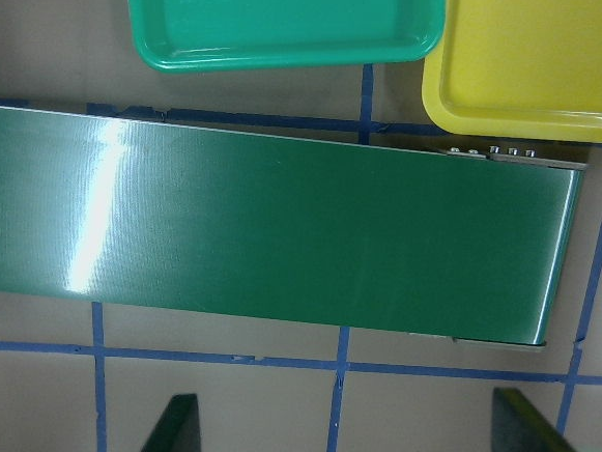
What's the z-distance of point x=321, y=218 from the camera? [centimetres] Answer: about 38.0 centimetres
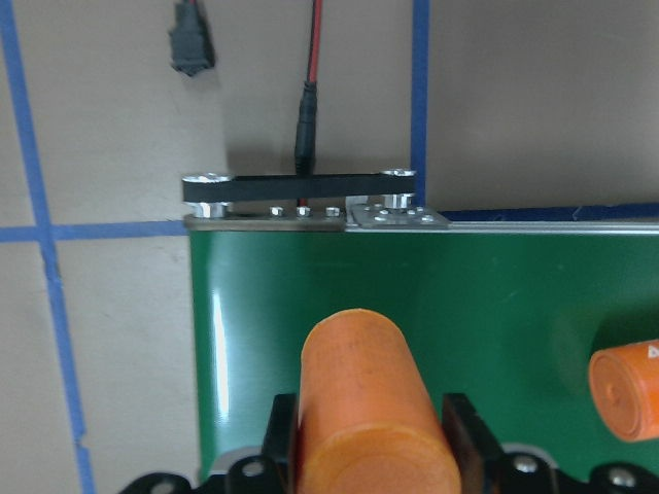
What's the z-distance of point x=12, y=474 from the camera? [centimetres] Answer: about 34.8 centimetres
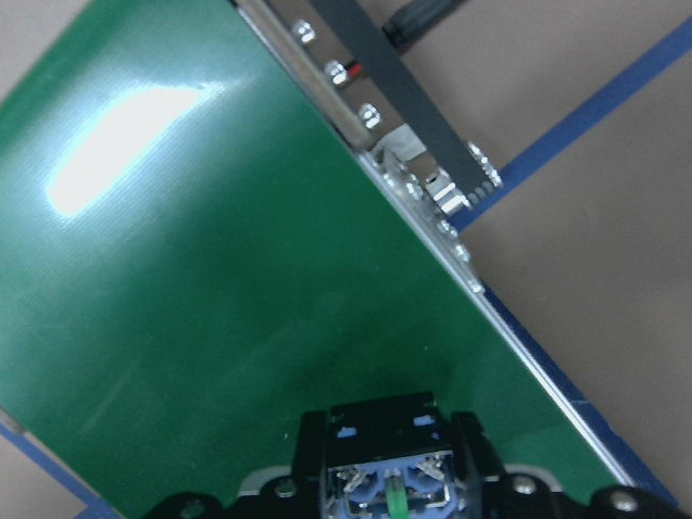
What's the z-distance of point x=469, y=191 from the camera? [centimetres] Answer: about 16.7 centimetres
